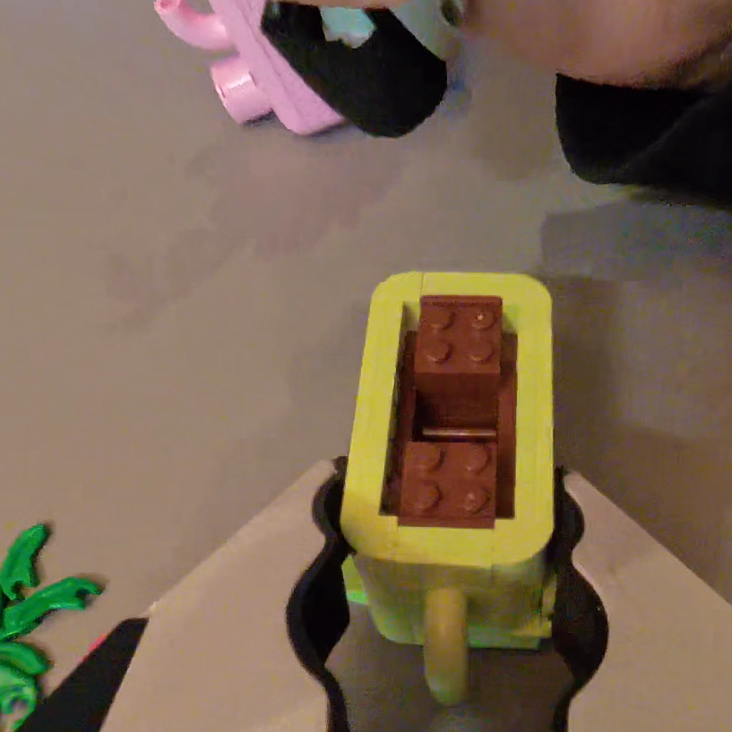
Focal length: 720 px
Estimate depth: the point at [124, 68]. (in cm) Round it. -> Maybe 27 centimeters.
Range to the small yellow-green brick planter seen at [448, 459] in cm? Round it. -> Looks like 12 centimeters.
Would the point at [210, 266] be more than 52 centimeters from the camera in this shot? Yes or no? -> No
